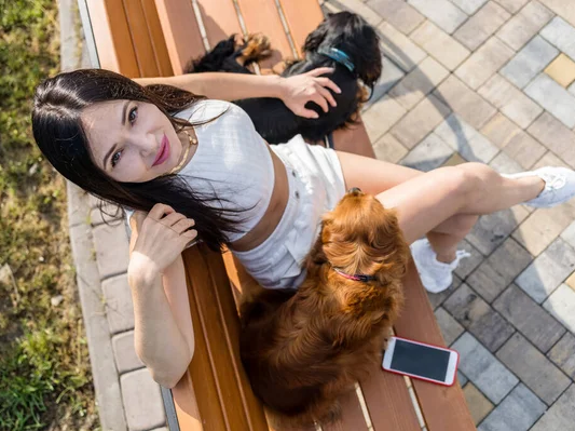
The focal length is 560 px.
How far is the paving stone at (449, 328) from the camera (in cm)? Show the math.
Edges: (439, 307), (453, 342)
Physical size ~ 22.9 cm
Size in pixels = sqrt((453 - 439)**2 + (342 - 307)**2) = 38 px
Distance from the camera = focal length * physical size / size in pixels = 560 * 22.9 / 38 = 337.5 cm
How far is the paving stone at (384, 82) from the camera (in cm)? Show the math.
Edges: (386, 56), (371, 103)
Physical size ~ 34.6 cm
Size in pixels = sqrt((386 - 371)**2 + (103 - 56)**2) = 49 px
Distance from the camera = focal length * physical size / size in pixels = 560 * 34.6 / 49 = 395.4 cm
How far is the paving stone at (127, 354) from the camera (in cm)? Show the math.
Edges: (120, 333), (132, 370)
Physical size ~ 23.8 cm
Size in pixels = sqrt((132 - 120)**2 + (370 - 333)**2) = 39 px
Distance from the camera = focal length * physical size / size in pixels = 560 * 23.8 / 39 = 341.7 cm
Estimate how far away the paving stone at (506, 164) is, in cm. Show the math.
Edges: (497, 154), (520, 172)
Physical size ~ 18.3 cm
Size in pixels = sqrt((520 - 497)**2 + (172 - 154)**2) = 29 px
Distance from the camera = focal length * physical size / size in pixels = 560 * 18.3 / 29 = 353.4 cm
